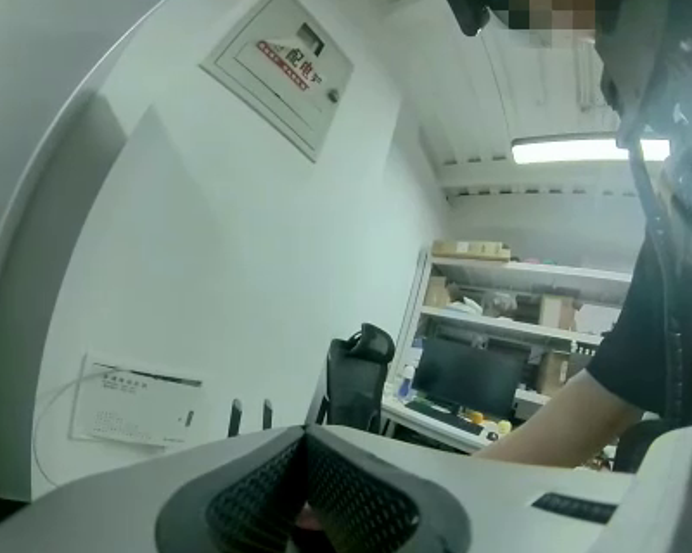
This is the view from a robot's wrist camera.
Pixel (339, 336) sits 1.09 m from the camera.
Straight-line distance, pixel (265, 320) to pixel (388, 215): 1.22 m.
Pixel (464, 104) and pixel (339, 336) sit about 1.96 m from each other.
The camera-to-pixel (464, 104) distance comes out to 1.78 m.
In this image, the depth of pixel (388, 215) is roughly 1.72 m.
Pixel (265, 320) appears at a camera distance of 0.77 m.
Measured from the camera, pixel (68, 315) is 0.36 m away.
